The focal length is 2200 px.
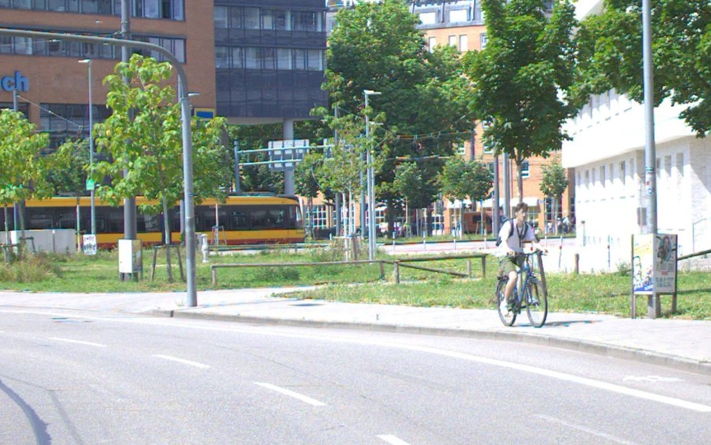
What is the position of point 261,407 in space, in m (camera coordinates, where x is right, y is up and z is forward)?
(-0.88, -1.71, 20.53)

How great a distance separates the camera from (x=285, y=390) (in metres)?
22.6

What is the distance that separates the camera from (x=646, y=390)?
22837 mm

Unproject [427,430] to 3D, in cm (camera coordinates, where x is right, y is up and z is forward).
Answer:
(60, -171, 1825)

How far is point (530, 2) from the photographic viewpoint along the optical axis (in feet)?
133

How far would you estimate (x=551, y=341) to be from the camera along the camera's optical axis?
30.1 meters

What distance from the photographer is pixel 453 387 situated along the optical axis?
76.4 feet

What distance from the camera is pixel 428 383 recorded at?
23716 mm

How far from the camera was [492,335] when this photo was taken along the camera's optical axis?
1274 inches

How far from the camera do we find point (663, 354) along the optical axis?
2657cm

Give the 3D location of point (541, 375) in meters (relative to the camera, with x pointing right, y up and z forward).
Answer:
(2.10, -1.73, 24.86)

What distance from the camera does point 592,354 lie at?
94.1 feet

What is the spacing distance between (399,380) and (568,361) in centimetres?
357
